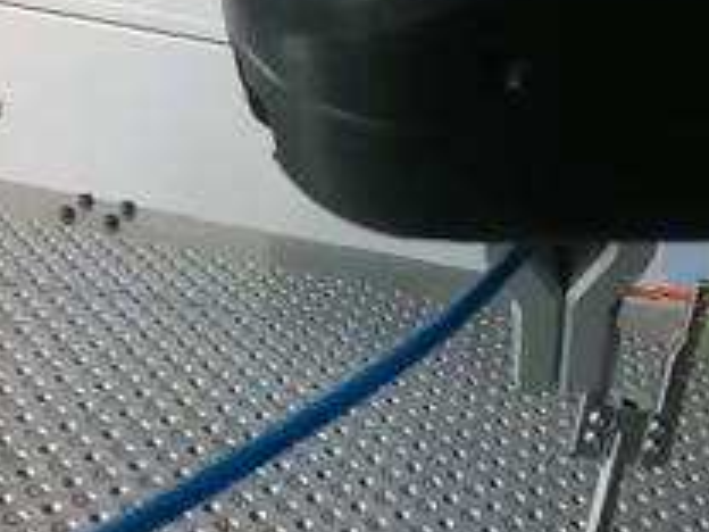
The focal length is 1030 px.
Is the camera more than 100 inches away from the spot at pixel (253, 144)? no
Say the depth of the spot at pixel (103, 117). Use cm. 122.9 centimeters
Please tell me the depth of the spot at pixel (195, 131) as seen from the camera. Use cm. 121.6 centimeters
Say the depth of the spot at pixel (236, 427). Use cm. 50.8 centimeters
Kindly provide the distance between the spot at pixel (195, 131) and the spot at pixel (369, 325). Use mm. 642 millimeters
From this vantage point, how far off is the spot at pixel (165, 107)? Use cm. 121.3 centimeters
